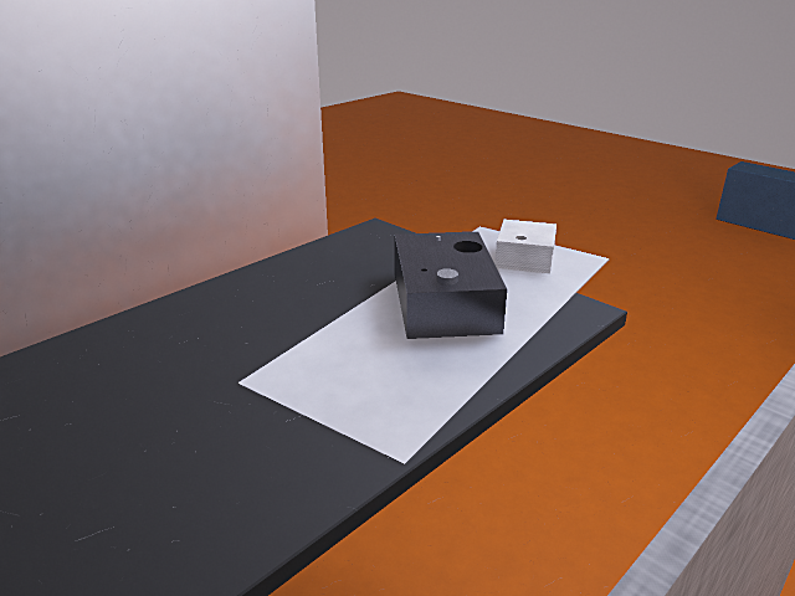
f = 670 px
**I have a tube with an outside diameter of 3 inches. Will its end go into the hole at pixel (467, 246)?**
no

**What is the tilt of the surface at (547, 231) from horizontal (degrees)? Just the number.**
0

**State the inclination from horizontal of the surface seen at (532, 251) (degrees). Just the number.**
88

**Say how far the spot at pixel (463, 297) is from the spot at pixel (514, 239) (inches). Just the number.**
10

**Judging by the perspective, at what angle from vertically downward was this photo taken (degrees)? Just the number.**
62

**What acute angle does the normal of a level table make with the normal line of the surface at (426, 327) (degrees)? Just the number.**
90

